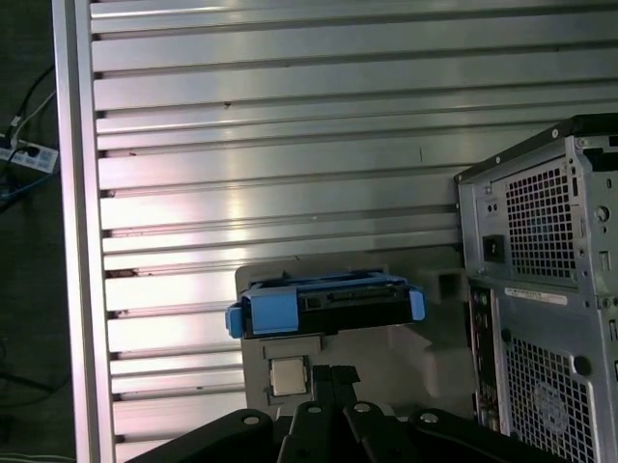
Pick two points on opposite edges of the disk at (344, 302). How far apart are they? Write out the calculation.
Actual span ≈ 10.9 cm
Endpoints: (226, 313), (422, 295)
Apparent span = √((422 − 226)² + (313 − 295)²) = 197 px
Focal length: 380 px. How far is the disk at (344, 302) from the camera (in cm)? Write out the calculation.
Distance = focal length × actual span / apparent span = 380 × 10.9 / 197 = 21.0 cm
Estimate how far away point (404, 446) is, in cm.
9.1
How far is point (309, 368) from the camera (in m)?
0.363
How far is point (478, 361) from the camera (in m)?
0.361
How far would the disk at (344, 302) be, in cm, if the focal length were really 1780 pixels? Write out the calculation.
Distance = focal length × actual span / apparent span = 1780 × 10.9 / 197 = 98.5 cm
